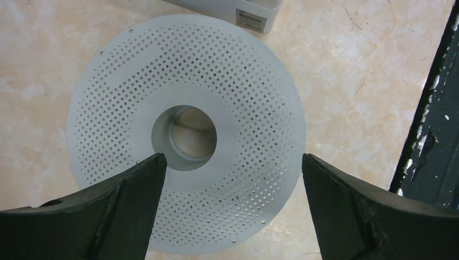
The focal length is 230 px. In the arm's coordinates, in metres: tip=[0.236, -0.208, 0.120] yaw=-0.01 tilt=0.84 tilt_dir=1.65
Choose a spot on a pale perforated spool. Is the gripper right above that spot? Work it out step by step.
Pale perforated spool: pixel (185, 59)
Spot straight below the gripper: (238, 151)
Gap right in the picture: about -0.043 m
Gap up in the picture: about 0.075 m
Picture right, in the arm's axes = (cos(yaw), sin(yaw)) = (cos(-0.01), sin(-0.01)) = (1.000, -0.010)
Picture up, in the arm's axes = (-sin(yaw), cos(yaw)) = (0.010, 1.000)
Move = gap right * picture right + gap up * picture up = -0.043 * (1.000, -0.010) + 0.075 * (0.010, 1.000) = (-0.042, 0.075) m
Target = tip + move = (0.236, -0.208) + (-0.042, 0.075) = (0.194, -0.133) m
Distance to move = sqrt((-0.042)^2 + 0.075^2) = 0.086 m
Lined up (within 0.02 m)? 0.086 >= 0.02, so no
